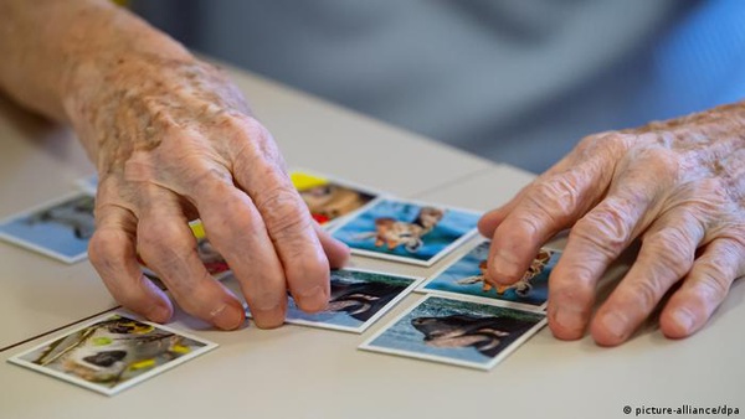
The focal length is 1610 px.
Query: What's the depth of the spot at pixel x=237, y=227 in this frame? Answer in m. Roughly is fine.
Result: 0.60 metres.
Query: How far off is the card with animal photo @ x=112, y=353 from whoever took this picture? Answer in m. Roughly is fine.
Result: 0.60 metres.
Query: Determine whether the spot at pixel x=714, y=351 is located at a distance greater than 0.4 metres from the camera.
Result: Yes.
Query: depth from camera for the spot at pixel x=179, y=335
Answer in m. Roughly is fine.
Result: 0.61 metres.
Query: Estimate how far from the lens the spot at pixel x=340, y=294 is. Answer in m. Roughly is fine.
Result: 0.63 metres.
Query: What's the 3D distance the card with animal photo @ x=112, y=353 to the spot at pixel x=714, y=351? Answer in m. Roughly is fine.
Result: 0.22 metres.
